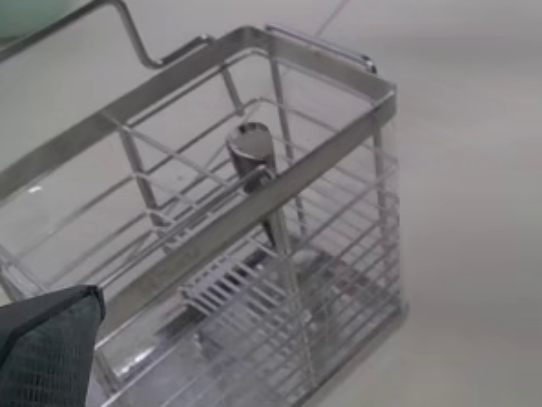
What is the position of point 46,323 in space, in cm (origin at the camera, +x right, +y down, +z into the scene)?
(-2.6, 1.4, 8.2)

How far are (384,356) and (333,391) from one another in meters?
0.029

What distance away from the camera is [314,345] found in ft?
1.050

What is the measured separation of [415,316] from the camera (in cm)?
34.1

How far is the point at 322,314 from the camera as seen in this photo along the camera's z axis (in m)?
0.320

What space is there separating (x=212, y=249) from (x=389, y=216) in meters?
0.094

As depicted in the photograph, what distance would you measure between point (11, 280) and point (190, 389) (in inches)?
3.13

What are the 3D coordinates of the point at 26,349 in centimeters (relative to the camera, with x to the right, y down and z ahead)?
(-2.6, 1.5, 7.5)

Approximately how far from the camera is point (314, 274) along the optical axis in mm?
307

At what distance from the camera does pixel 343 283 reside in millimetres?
320

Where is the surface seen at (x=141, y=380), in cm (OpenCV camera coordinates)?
(-4.3, 5.8, 23.6)

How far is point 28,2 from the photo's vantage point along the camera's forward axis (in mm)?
603

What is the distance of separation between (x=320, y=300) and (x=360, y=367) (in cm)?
3.7

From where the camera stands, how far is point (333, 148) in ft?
0.766

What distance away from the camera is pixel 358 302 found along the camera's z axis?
0.322m

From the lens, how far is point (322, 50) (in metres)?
0.270
